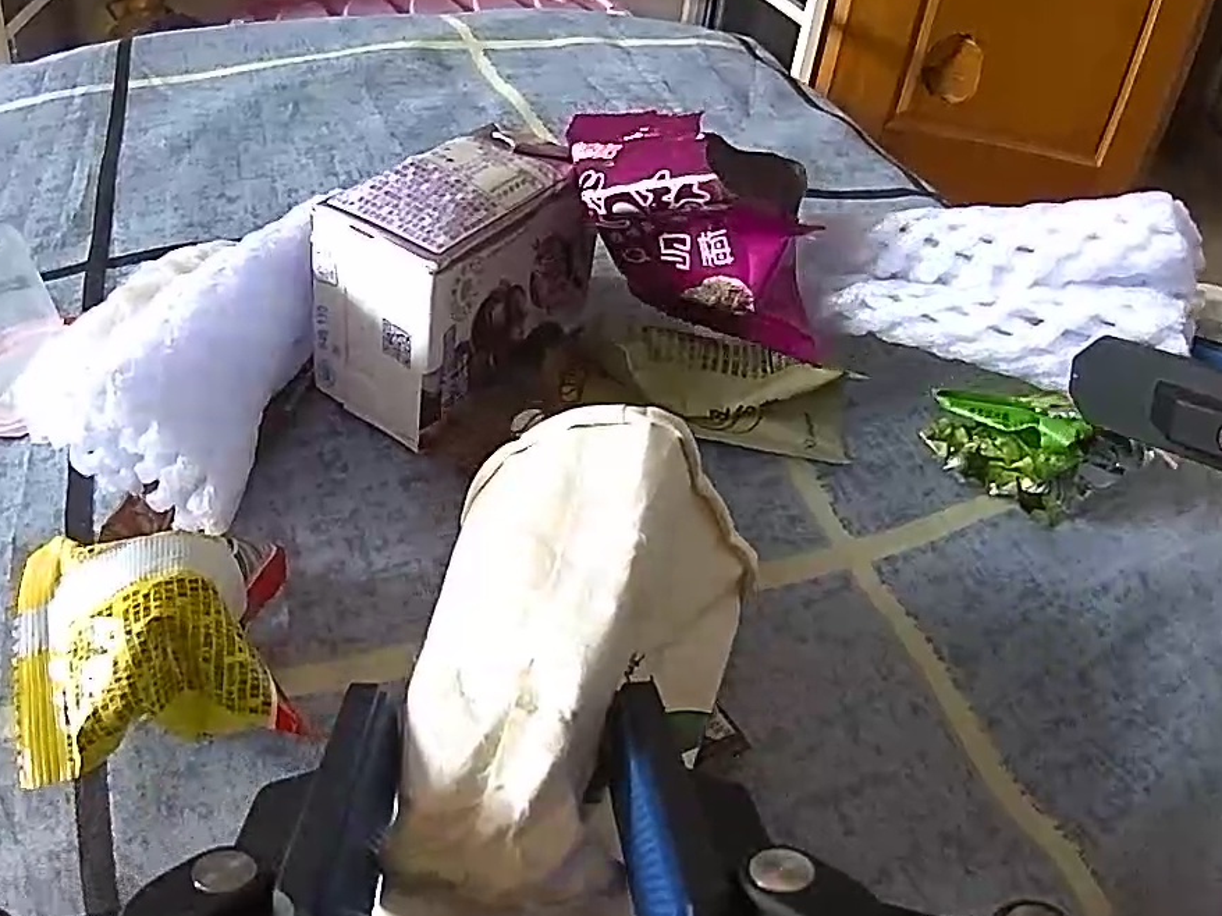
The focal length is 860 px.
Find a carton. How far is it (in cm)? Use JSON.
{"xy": [433, 290], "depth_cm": 16.2}
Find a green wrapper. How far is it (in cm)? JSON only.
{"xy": [1002, 436], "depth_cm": 19.0}
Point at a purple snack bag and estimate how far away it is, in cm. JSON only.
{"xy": [704, 237], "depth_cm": 17.6}
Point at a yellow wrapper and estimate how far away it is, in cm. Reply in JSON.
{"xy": [128, 667], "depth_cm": 12.3}
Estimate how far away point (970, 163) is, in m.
1.229
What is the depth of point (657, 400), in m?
0.204
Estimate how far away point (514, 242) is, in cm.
18.0
